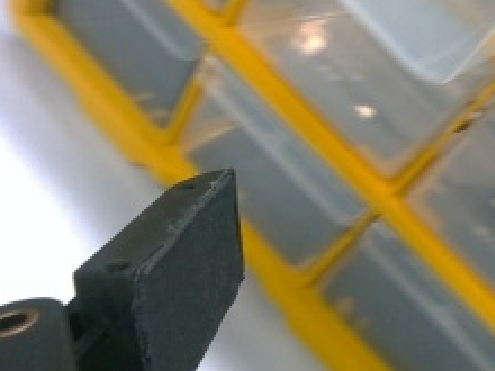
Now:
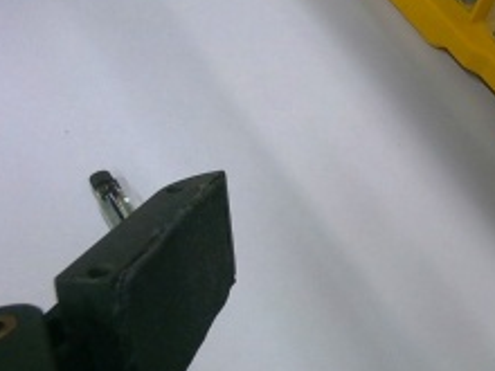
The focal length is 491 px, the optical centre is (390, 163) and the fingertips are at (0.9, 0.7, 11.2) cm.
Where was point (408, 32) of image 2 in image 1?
[108, 150]
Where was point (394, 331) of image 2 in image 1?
out of view
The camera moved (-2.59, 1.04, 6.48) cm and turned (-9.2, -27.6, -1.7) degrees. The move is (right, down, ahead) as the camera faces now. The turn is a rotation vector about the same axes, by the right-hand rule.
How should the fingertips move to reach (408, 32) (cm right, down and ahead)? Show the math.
In image 1: (108, 150)
Lens distortion: small
Without the rotation = (108, 150) rotated by (9.2, 27.6, 1.7) degrees = (370, 72)
Parallax in y = 72 - 32 = 40 px
Pixels from centre = 72 - 163 = -91 px
Depth = (focal length * move down - pixels from centre * move ahead) / parallax = (491 * 1.04 - (-91) * 6.48) / 40 = (510.64 - (-589.68)) / 40 = 1100.32 / 40 = 27.5 cm
Right of the camera = (x - centre x) * depth / focal length = (408 - 390) * 27.5 / 491 = 1.0 cm
Down from the camera = (y - centre y) * depth / focal length = (32 - 163) * 27.5 / 491 = -7.3 cm
Offset = (right, down, depth) - fingertips = (1.0, -7.3, 27.5) - (0.9, 0.7, 11.2) = (0.1, -8.0, 16.3) cm
Between the fingers? no
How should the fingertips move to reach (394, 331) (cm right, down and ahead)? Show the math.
In image 1: out of view, so can't triangulate
Depth by eye ≈ 19.4 cm
Right of the camera = (x - centre x) * depth / focal length = (394 - 390) * 19.4 / 491 = 0.2 cm
Down from the camera = (y - centre y) * depth / focal length = (331 - 163) * 19.4 / 491 = 6.6 cm
Offset = (right, down, depth) - fingertips = (0.2, 6.6, 19.4) - (0.9, 0.7, 11.2) = (-0.7, 5.9, 8.2) cm
Between the fingers? no
